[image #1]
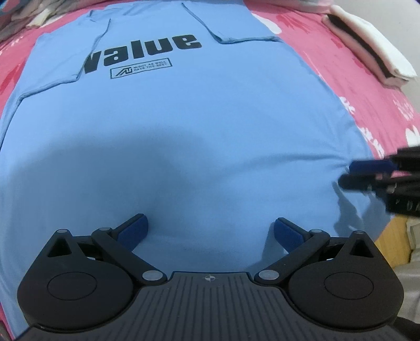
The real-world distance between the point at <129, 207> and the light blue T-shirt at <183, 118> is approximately 8.0 cm.
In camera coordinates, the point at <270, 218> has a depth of 14.5 cm.
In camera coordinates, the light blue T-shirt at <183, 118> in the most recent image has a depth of 15.0 cm.
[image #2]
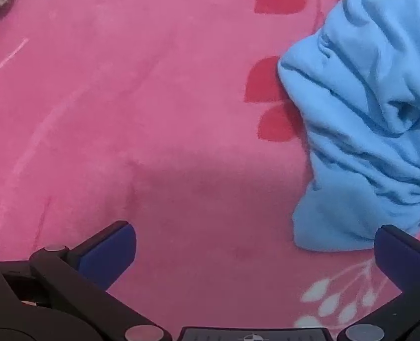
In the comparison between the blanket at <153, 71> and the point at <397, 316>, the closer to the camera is the point at <397, 316>.
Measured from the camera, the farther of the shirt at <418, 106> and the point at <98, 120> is the point at <98, 120>.
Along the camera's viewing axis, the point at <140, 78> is 27.9 cm out.
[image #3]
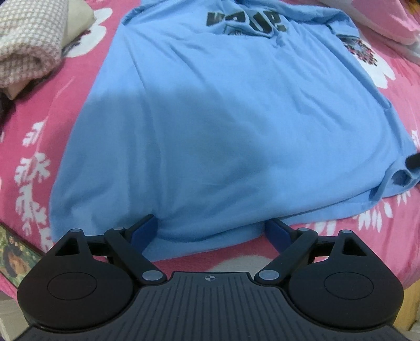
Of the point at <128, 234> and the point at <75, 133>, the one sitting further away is the point at <75, 133>.
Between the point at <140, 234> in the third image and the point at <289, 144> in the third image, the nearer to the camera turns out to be the point at <140, 234> in the third image.
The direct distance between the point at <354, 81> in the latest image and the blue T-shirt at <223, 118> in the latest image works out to 19.2 cm.
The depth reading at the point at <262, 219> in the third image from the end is 14.4 cm.
